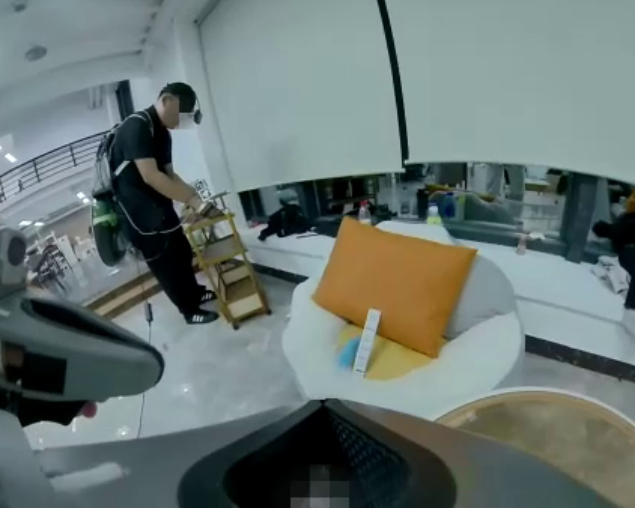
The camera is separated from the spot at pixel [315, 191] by 1.75m.
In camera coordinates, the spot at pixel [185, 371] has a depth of 1.03m.
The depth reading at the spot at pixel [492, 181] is 1.32m.
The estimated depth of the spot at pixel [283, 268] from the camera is 1.82m.
